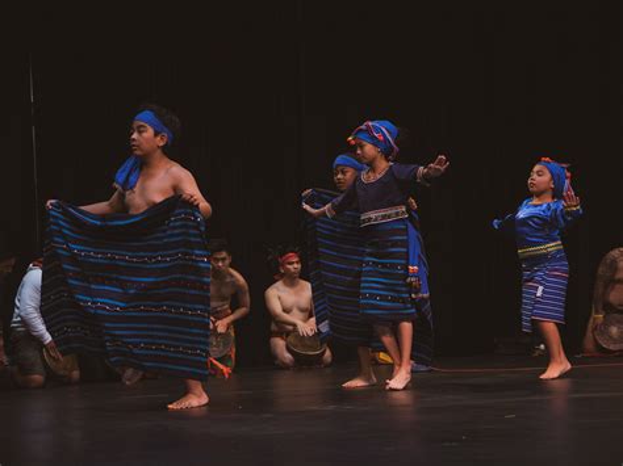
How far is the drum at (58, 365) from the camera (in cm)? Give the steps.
Endpoints: (42, 350), (76, 377)
True size ≈ 24.3 cm
Apparent size = √((76 - 42)² + (377 - 350)²) = 43 px
Focal length ≈ 1230 px
Distance = focal length × true size / apparent size = 1230 × 24.3 / 43 = 695.1 cm
